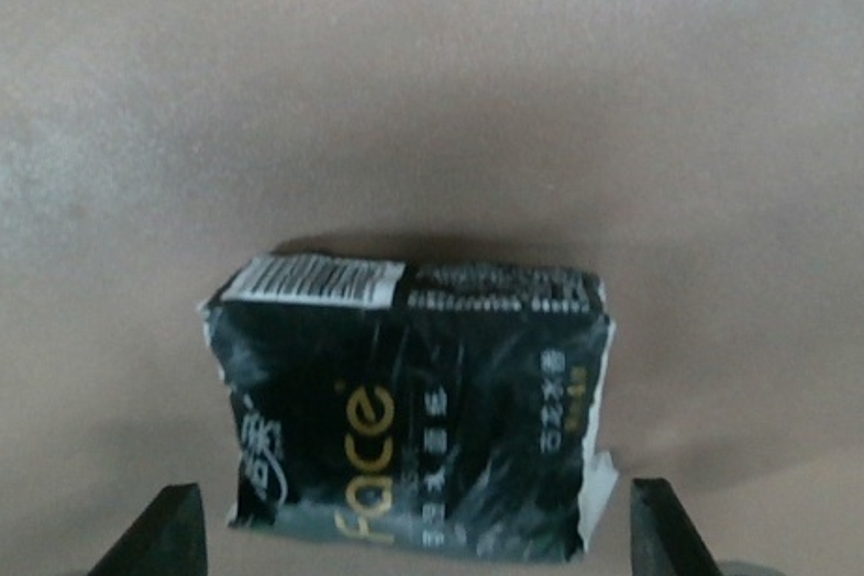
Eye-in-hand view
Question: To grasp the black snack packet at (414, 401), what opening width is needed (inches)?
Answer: ~2.6in

